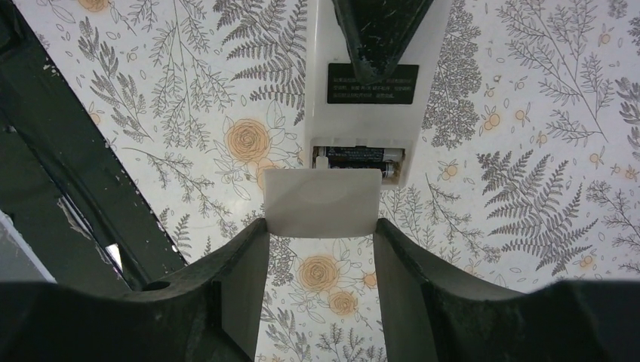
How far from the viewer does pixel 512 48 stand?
288 millimetres

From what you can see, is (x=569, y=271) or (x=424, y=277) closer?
(x=424, y=277)

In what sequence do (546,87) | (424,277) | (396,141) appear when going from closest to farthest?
(424,277) → (396,141) → (546,87)

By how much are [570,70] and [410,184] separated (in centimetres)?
17.7

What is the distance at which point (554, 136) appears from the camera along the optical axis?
30.6 cm

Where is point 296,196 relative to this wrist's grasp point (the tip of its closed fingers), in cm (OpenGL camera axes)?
(-1.0, 1.3, 1.4)

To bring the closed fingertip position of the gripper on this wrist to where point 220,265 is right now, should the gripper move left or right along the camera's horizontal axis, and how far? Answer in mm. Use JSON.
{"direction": "left", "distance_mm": 27}

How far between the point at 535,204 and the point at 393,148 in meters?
0.244

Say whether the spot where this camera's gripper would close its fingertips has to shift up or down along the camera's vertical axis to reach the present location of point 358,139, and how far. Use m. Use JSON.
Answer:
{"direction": "up", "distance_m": 0.039}

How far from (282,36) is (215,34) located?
0.189ft

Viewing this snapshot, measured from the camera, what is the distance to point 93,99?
28.7 centimetres

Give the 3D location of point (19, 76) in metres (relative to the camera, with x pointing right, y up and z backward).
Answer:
(-0.264, 0.094, -0.281)

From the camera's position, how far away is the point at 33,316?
32mm

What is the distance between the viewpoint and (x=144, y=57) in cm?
28.1

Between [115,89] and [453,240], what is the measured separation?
34.6 cm

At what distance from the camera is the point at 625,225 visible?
32.7cm

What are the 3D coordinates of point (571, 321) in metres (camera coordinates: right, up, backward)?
(0.025, -0.014, -0.033)

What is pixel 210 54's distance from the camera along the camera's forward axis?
28.2 cm

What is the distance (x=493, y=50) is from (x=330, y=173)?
0.243m

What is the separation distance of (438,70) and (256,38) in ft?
0.534

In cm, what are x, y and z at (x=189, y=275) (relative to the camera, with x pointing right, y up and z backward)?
(-3.4, -2.3, -8.3)

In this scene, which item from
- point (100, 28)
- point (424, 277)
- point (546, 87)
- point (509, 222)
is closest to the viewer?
point (424, 277)

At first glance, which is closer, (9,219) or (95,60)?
(95,60)

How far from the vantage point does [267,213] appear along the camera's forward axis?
0.138 m

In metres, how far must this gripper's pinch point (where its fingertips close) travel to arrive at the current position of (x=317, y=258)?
0.184

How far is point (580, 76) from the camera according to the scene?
0.968 ft

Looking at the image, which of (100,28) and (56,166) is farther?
(56,166)
